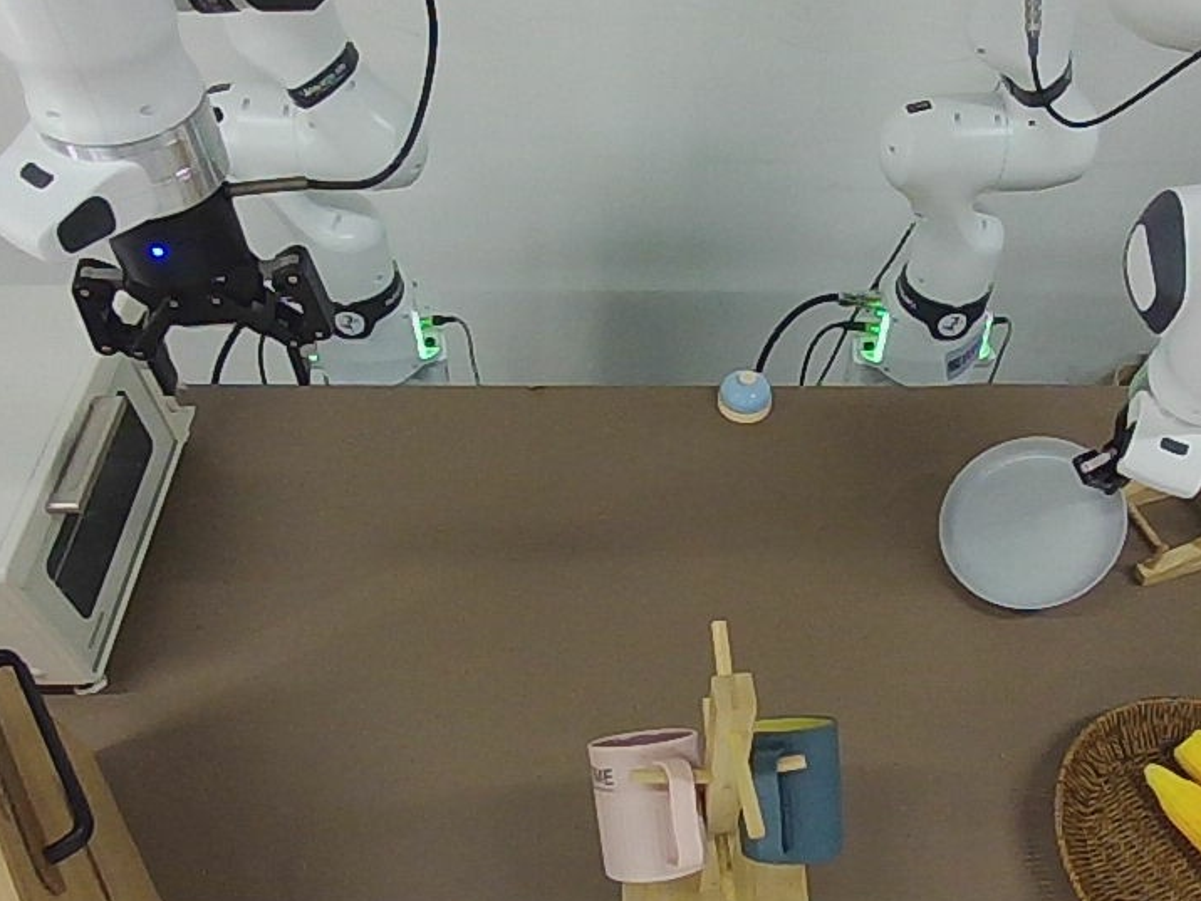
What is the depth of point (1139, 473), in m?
0.85
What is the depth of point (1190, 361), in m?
0.77
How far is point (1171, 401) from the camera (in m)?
0.82
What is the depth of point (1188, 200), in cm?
77.9
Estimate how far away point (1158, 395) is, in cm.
83.1
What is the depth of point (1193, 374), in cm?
78.0
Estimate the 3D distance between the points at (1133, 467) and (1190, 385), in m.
0.08
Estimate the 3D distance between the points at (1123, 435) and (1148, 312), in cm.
13.9
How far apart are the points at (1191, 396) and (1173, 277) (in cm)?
9.4
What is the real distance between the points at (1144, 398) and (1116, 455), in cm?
10.3
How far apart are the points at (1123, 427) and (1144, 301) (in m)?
0.14
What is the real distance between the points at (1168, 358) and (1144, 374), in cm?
3.8
